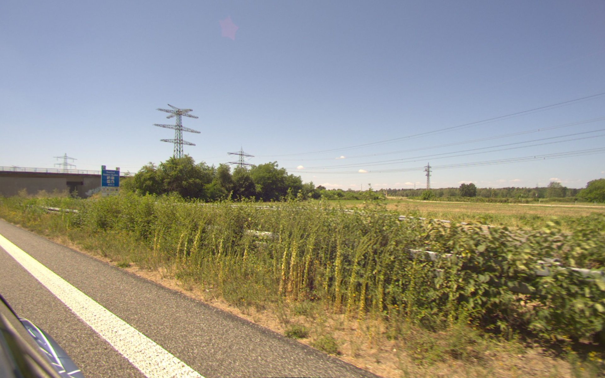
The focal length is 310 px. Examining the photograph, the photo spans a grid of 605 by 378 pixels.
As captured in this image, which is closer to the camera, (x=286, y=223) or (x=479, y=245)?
(x=479, y=245)

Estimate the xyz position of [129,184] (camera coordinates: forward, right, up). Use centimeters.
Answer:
(7718, -4119, 86)

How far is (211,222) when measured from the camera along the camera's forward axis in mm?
6920

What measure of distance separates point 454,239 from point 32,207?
22.7 m

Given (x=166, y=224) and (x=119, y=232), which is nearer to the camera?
(x=166, y=224)

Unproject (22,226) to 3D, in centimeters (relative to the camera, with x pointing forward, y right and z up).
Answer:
(1433, -1257, -173)

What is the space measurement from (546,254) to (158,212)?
28.0ft

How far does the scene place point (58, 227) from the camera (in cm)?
1160

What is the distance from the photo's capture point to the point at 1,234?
39.0 ft

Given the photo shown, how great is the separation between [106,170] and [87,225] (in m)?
68.7

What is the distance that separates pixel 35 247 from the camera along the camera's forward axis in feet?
28.9

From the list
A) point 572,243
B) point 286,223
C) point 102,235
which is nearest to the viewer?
point 572,243

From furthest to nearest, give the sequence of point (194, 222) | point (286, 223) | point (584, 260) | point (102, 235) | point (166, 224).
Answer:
1. point (102, 235)
2. point (166, 224)
3. point (194, 222)
4. point (286, 223)
5. point (584, 260)

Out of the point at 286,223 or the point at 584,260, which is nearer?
the point at 584,260

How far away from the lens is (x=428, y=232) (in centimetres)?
385

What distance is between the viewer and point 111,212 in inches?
419

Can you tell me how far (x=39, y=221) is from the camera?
13828 millimetres

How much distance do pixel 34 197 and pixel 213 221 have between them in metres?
21.9

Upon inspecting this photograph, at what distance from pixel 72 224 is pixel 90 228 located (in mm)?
2546

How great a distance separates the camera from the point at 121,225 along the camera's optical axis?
951 centimetres

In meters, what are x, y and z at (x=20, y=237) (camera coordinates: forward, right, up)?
(10.79, -9.50, -1.65)

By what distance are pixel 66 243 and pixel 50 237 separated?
7.01 ft

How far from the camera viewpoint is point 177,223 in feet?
24.1
